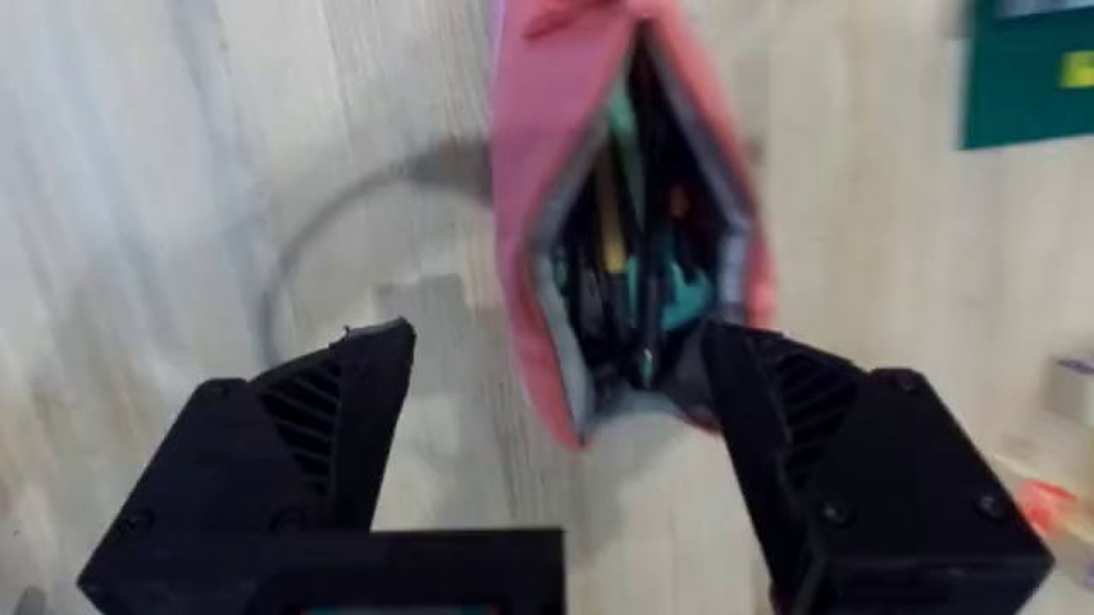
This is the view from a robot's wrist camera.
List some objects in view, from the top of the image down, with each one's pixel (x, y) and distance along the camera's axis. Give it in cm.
1. pink pencil case: [559, 64]; 21.8 cm
2. green box: [1031, 76]; 29.8 cm
3. black pen: [652, 125]; 25.9 cm

